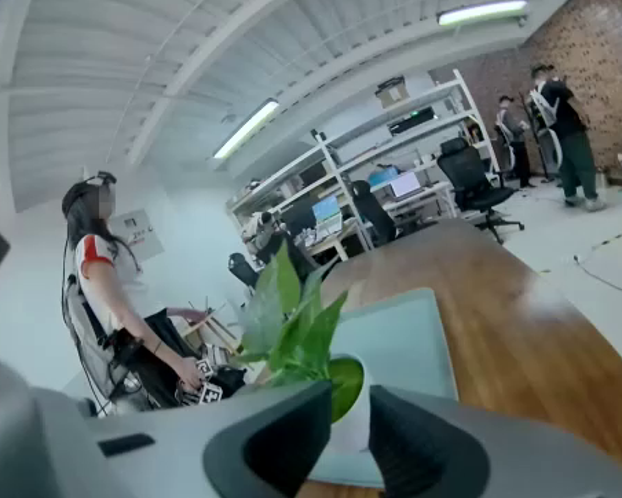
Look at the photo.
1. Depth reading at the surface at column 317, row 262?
Approximately 2.20 meters.
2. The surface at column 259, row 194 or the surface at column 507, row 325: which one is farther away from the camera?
My answer is the surface at column 259, row 194.
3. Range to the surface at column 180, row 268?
Maybe 2.54 meters.
